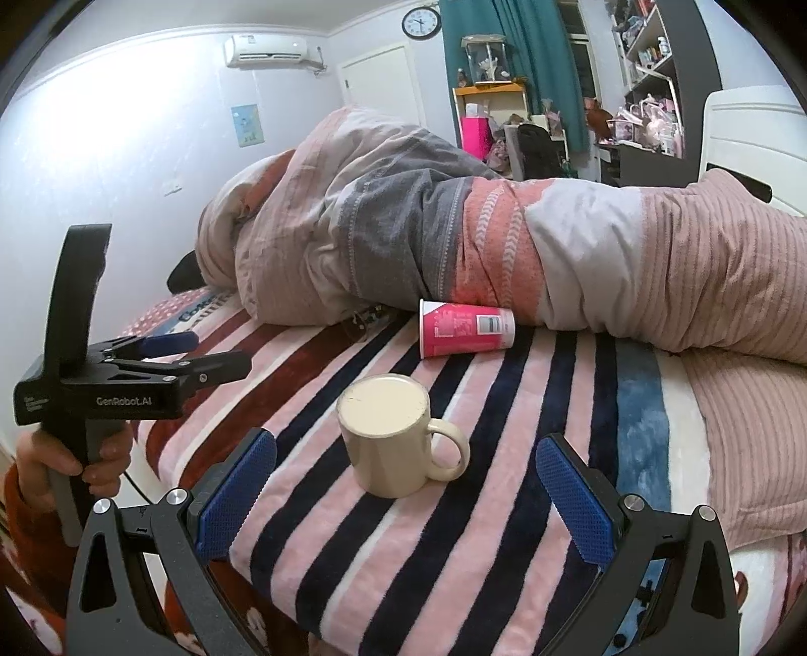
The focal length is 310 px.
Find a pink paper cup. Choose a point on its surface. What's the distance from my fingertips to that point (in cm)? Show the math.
Where the fingertips would meet: at (405, 429), depth ≈ 12.9 cm
Pink paper cup: at (449, 326), depth ≈ 39.5 cm
Ahead = object depth − fingertip depth = 39.5 − 12.9 = 26.6 cm
Right of the fingertips ≈ 5.9 cm
Down from the fingertips ≈ -5.8 cm
Total distance = √(ahead² + right² + down²) = √(26.6² + 5.9² + (-5.8)²) = 27.9 cm
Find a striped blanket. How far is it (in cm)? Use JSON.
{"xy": [466, 565], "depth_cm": 20.3}
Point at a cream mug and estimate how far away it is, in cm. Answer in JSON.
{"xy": [388, 424], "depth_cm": 24.1}
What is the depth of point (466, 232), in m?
0.398
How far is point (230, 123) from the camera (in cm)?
185.7
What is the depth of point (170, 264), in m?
1.812
